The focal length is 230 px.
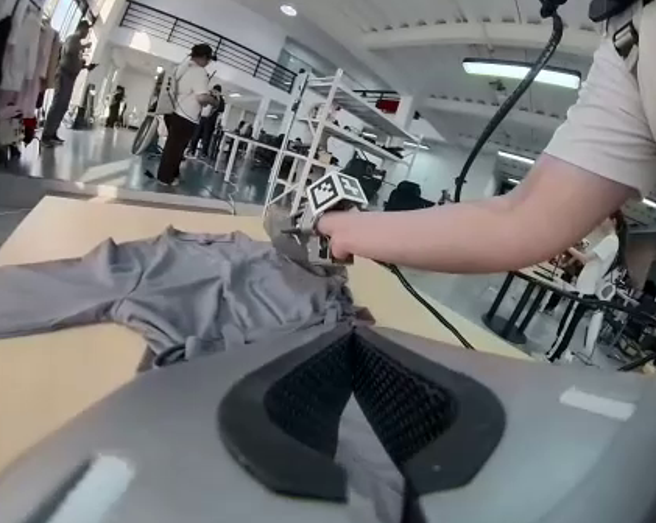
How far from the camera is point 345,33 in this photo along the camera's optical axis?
80.47 inches

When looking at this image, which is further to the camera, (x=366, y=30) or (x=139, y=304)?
(x=366, y=30)

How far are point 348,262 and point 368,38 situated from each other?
3.36m

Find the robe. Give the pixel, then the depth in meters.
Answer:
(195, 287), 0.409 meters

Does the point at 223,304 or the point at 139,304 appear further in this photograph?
the point at 223,304

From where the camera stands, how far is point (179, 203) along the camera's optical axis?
7.257 ft

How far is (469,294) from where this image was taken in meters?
3.06

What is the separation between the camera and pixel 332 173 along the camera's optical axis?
395mm

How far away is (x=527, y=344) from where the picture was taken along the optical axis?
81.54 inches

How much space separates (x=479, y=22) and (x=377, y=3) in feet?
3.64

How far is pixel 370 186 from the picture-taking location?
216.0 cm

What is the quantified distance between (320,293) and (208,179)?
343.9 cm

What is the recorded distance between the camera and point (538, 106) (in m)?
2.12

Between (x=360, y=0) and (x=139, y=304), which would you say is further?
(x=360, y=0)

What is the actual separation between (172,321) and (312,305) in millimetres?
246

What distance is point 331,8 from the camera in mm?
1736

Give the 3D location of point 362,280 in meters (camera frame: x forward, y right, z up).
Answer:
(0.696, 0.100, -0.059)

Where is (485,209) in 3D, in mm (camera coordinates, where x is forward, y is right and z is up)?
(246, 192, 58)
